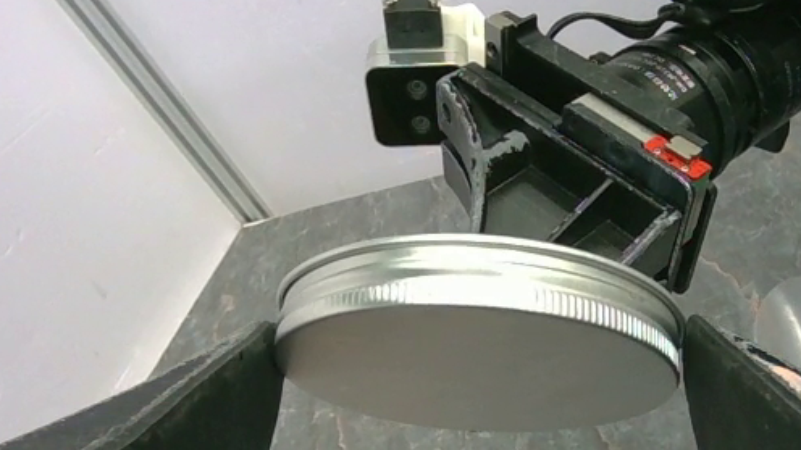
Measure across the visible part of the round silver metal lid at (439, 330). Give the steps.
Physical size ~ 7.7 cm
Opposite edges: (278, 325), (682, 339)
Apparent size = sqrt((682 - 278)**2 + (339 - 325)**2) = 404 px
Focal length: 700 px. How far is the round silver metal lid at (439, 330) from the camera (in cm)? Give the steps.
Distance = focal length * physical size / apparent size = 700 * 7.7 / 404 = 13.3 cm
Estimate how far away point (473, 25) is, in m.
0.273
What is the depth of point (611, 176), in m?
0.208
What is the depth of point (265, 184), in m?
0.873
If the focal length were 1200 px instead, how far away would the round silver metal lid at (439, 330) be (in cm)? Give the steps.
Distance = focal length * physical size / apparent size = 1200 * 7.7 / 404 = 22.9 cm
